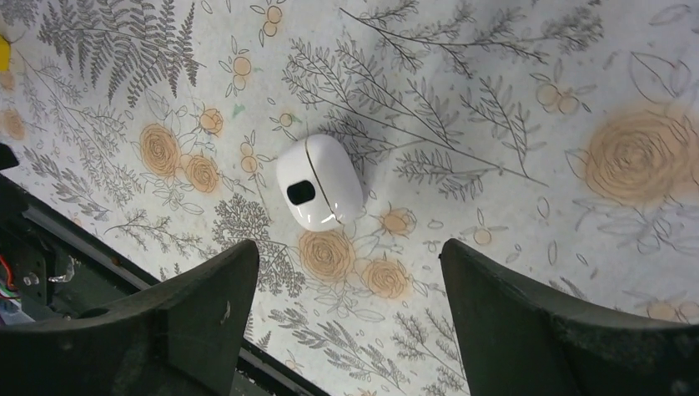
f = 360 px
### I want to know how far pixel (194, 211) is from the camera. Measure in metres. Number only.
0.270

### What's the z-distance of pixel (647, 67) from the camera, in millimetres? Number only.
150

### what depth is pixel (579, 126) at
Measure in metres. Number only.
0.164

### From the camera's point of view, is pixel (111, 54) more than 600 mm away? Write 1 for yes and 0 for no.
0

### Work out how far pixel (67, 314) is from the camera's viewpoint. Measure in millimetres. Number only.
370

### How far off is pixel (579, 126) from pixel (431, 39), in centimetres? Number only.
8.0

